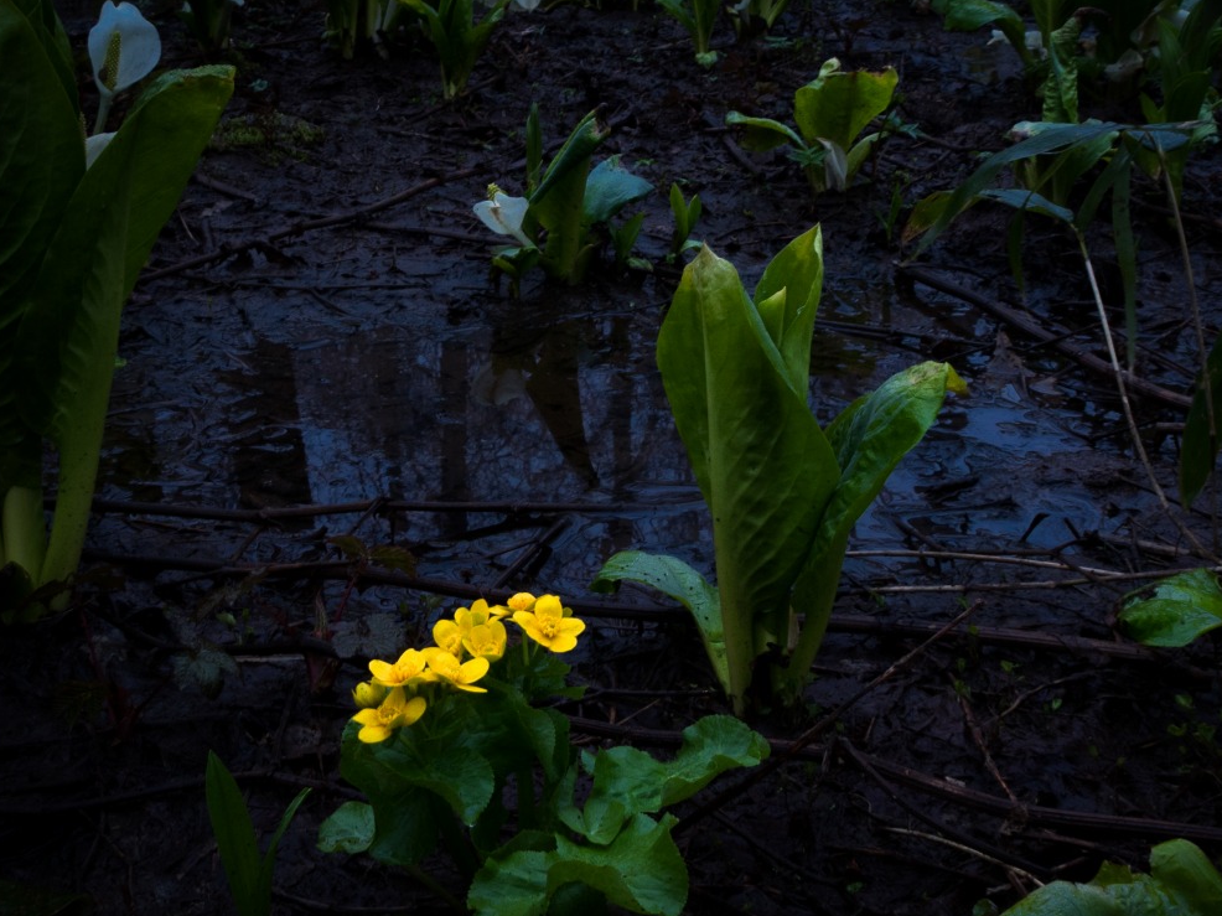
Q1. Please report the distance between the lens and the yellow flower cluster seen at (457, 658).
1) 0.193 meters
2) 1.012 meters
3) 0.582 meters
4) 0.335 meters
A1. 3) 0.582 meters

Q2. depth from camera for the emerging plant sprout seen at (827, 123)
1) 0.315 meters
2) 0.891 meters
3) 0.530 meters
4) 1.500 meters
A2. 4) 1.500 meters

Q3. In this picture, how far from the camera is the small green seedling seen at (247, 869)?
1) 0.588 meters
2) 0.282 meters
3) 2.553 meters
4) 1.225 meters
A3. 1) 0.588 meters

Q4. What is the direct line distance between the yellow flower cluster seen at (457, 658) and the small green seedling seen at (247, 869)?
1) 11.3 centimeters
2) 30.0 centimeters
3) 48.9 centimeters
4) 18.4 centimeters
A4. 1) 11.3 centimeters

